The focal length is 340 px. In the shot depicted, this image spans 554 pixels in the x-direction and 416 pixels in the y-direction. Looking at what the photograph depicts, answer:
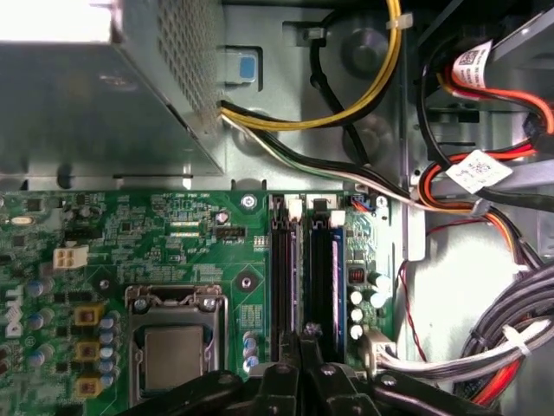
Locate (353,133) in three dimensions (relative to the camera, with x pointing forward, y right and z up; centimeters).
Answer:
(19.8, 4.5, 4.5)

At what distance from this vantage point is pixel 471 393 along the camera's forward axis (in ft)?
0.473

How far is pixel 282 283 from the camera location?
182 mm

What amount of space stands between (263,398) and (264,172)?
13.2cm

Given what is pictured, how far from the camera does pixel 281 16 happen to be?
0.654 ft

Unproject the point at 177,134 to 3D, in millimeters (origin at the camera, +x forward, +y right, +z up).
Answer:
(96, -27, 22)

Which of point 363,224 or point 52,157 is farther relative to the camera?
point 363,224

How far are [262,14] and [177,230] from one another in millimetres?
134

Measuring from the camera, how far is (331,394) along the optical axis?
87 millimetres

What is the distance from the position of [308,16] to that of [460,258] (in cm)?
17.2

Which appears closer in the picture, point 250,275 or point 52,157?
point 52,157

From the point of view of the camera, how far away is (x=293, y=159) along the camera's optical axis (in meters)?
0.180

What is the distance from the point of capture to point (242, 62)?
19.7 centimetres

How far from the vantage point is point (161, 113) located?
0.246 feet

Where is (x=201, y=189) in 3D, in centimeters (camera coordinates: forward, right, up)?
(19.0, -4.1, 1.3)

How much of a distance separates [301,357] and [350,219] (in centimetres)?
9.0

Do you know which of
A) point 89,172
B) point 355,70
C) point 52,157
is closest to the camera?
point 52,157

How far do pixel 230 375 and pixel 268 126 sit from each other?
11.0 centimetres

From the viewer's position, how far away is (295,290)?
0.181 meters

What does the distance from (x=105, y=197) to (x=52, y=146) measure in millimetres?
74

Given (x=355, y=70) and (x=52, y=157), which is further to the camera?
(x=355, y=70)

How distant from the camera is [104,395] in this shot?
18.0 cm

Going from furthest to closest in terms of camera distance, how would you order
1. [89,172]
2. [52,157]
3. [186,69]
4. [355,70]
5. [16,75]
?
1. [355,70]
2. [89,172]
3. [52,157]
4. [186,69]
5. [16,75]
